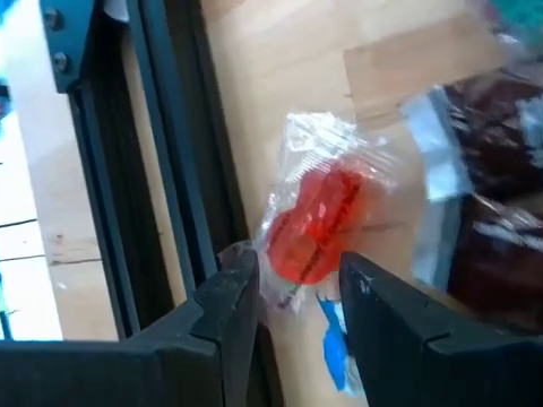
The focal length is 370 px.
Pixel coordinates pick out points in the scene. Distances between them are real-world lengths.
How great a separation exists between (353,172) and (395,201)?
0.01m

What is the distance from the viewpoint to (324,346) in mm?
127

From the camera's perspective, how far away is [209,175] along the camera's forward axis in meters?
0.13

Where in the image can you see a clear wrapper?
(318, 215)

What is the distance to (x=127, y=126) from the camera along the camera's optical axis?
0.563ft

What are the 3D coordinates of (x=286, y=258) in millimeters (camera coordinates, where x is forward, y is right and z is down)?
(122, 5, 18)

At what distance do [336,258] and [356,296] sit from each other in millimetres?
31

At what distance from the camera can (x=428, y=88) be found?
101 mm

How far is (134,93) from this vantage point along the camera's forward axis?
17.1 centimetres

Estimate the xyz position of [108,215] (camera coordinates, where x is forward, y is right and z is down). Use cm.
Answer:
(16.5, -7.4, 0.5)

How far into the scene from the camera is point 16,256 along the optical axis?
2294mm

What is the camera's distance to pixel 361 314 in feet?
0.28

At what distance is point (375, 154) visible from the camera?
0.363ft

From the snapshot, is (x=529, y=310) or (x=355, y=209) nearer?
(x=529, y=310)

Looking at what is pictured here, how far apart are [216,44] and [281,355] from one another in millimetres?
123

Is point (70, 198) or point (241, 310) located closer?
point (241, 310)

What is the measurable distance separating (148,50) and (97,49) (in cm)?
3.7

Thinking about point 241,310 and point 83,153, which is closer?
point 241,310
